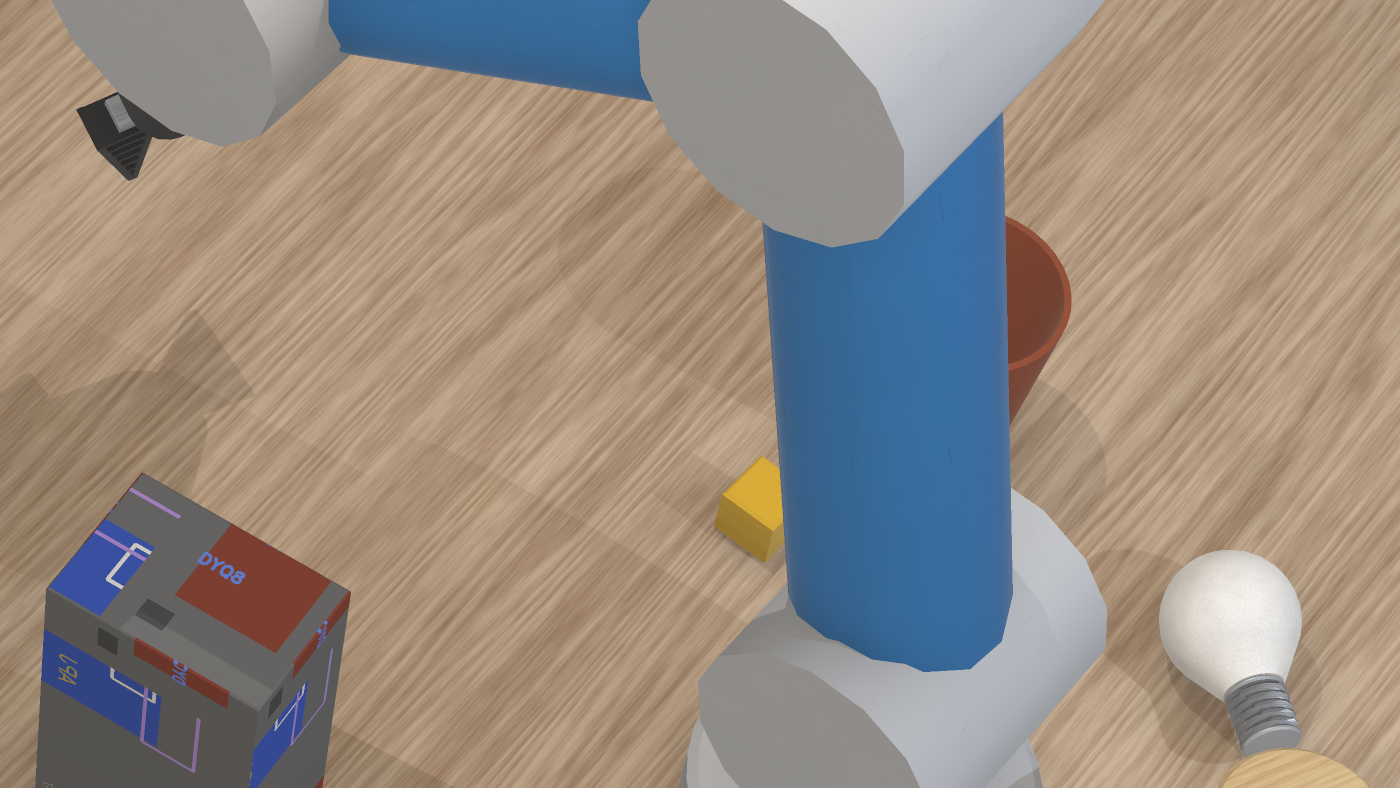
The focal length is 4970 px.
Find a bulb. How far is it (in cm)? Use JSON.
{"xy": [1237, 641], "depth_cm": 200.8}
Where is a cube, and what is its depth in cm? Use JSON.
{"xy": [754, 510], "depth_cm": 203.9}
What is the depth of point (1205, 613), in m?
2.011
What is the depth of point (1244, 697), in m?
2.008
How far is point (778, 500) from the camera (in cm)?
204.4
